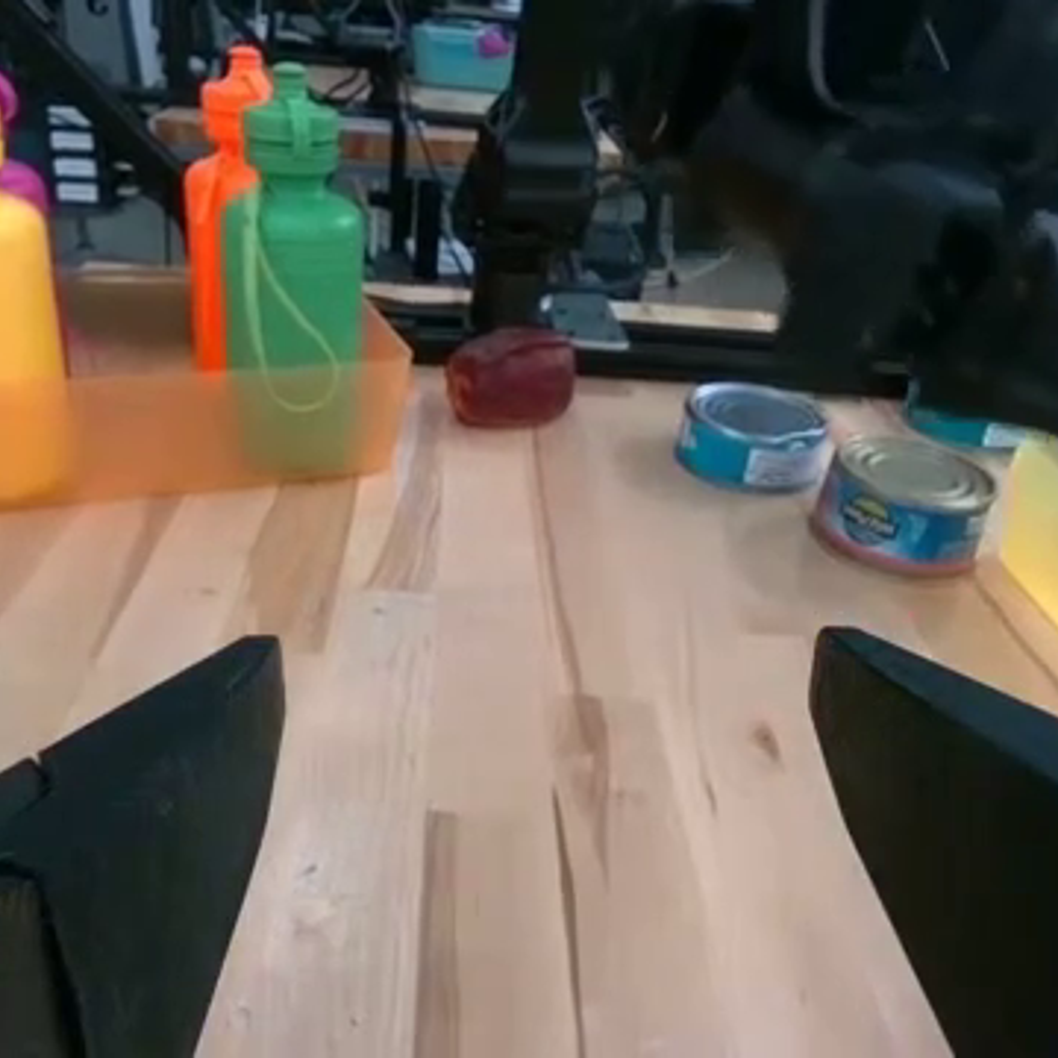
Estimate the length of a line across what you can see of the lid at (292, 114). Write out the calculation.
True size ≈ 5.6 cm
Opposite edges: (292, 63), (292, 174)
Size in the image = 174 - 63 = 111 px
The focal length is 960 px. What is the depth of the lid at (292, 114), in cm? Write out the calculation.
Distance = focal length · true size / size in the image = 960 · 5.6 / 111 = 48.4 cm
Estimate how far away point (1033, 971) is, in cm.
7.2
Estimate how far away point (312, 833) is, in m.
0.308
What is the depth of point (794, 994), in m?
0.272
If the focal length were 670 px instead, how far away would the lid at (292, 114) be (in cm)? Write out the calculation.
Distance = focal length · true size / size in the image = 670 · 5.6 / 111 = 33.8 cm
